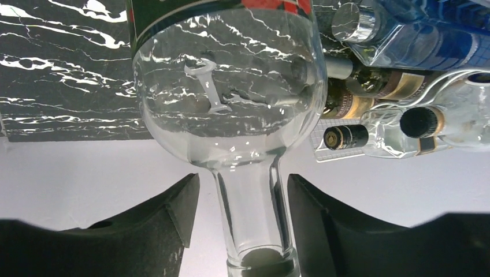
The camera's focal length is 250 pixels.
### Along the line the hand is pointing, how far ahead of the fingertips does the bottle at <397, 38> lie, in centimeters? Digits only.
14.7

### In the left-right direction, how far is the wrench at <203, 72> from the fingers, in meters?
0.013 to the left

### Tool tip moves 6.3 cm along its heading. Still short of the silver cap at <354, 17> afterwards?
Yes

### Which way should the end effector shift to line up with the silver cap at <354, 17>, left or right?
right

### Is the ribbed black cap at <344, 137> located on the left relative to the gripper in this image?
No

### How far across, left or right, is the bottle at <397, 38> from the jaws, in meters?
0.151 to the right

